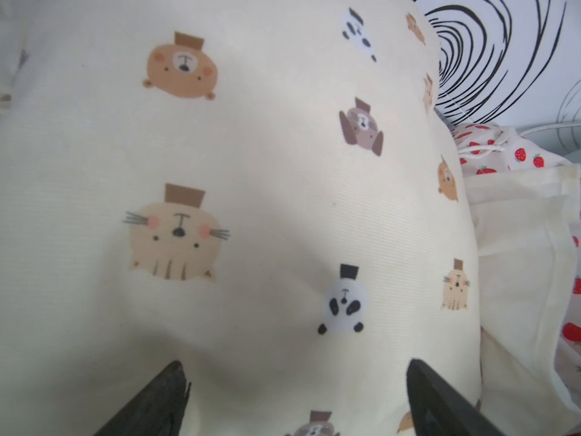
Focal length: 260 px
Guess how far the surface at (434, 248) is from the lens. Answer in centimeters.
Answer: around 16.6 centimeters
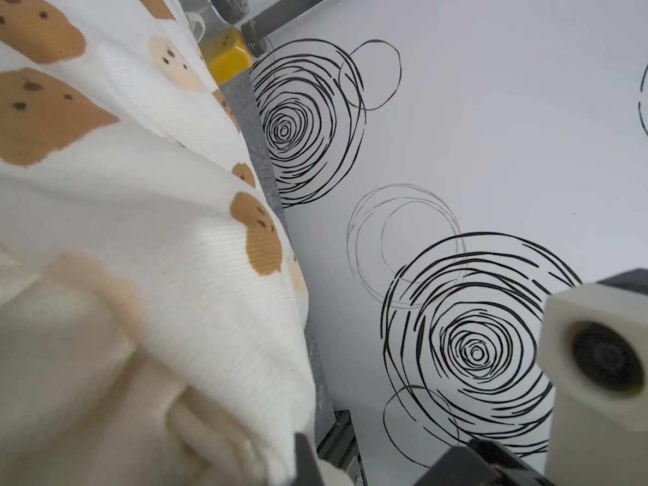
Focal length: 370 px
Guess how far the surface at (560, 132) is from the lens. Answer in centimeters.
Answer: around 59.4 centimeters
